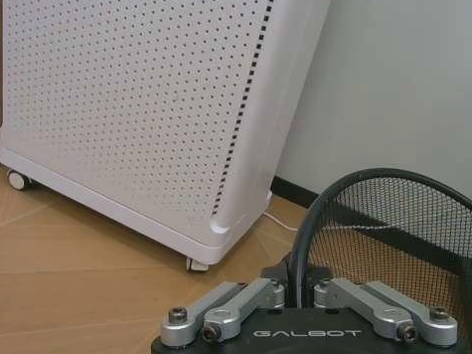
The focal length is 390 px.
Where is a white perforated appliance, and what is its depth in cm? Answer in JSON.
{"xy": [157, 55], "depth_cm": 66.3}
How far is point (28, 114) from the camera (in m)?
0.808
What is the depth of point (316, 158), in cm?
119.3
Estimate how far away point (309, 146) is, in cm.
118.8
